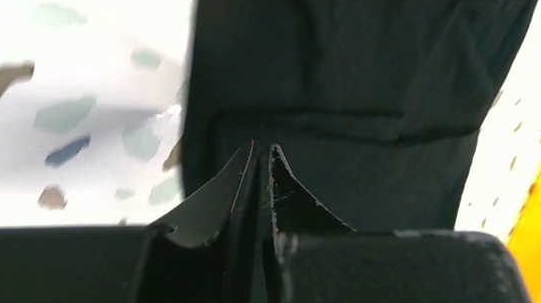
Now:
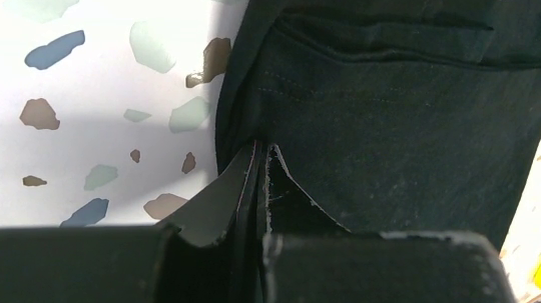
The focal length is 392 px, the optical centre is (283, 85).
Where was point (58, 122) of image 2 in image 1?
[65, 203]
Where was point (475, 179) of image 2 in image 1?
[409, 227]
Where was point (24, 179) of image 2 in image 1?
hidden
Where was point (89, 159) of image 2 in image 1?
hidden
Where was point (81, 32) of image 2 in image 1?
[87, 137]
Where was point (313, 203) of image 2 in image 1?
on the gripper
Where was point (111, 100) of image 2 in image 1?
[106, 184]
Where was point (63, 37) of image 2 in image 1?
[74, 142]
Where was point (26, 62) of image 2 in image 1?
[46, 162]
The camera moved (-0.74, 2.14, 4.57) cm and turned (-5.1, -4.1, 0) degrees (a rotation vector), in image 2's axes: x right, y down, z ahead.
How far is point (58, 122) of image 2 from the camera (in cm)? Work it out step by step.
In image 1: (65, 203)
Lens distortion: small
With the camera's turn undone = (65, 203) rotated by (5.1, 4.1, 0) degrees = (105, 162)
Shift in x = 105 - 58 = 47 px
Pixels from centre = 105 - 283 = -178 px
Depth = (focal length · move right - pixels from centre · move ahead) / shift = (392 · (-0.74) - (-178) · 4.57) / 47 = (-290.08 - (-813.46)) / 47 = 523.38 / 47 = 11.1 cm
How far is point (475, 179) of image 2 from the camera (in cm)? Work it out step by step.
In image 1: (409, 227)
Lens distortion: small
With the camera's turn undone = (409, 227) rotated by (5.1, 4.1, 0) degrees = (437, 192)
Shift in x = 437 - 475 = -38 px
Pixels from centre = 437 - 283 = 154 px
Depth = (focal length · move right - pixels from centre · move ahead) / shift = (392 · (-0.74) - 154 · 4.57) / (-38) = (-290.08 - 703.78) / (-38) = -993.86 / (-38) = 26.2 cm
